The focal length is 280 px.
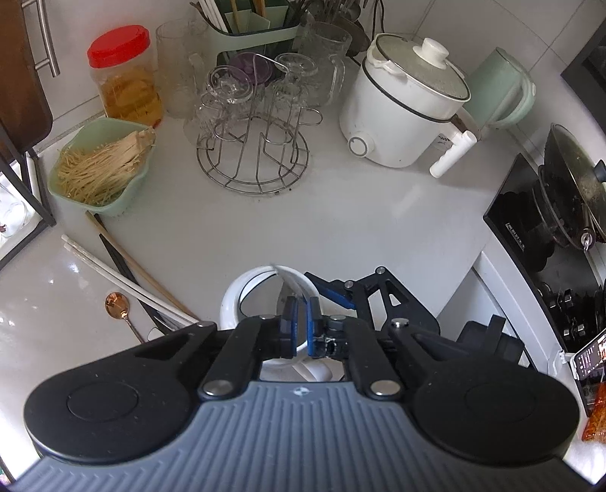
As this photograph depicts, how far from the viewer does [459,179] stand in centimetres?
51.9

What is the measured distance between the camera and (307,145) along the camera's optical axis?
447 mm

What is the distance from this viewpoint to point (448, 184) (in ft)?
1.647

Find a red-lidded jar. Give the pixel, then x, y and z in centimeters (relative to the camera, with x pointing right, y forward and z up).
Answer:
(125, 83), at (-24.0, 28.5, 20.9)

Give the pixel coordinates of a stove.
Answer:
(548,235)

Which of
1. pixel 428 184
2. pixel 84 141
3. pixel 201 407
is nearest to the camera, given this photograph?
pixel 201 407

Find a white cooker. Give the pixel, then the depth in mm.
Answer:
[405,106], 347 mm

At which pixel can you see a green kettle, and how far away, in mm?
(499, 91), 491 mm

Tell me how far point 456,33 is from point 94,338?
3.945 ft

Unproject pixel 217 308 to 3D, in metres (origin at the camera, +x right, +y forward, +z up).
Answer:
(-0.098, 0.309, -0.080)

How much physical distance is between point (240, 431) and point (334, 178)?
0.410m

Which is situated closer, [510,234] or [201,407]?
[201,407]

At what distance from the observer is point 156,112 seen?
37.6 cm

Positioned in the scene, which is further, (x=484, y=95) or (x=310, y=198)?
(x=484, y=95)

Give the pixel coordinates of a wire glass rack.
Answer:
[253, 151]

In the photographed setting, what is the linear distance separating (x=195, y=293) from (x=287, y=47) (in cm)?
41.4

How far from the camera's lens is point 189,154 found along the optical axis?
1.266 feet

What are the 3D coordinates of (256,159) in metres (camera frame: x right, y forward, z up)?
(-0.069, 0.407, 0.117)

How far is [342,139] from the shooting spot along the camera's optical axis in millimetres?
475

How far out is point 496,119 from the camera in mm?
546

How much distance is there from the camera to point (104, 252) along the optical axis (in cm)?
29.6

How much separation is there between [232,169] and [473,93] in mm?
615
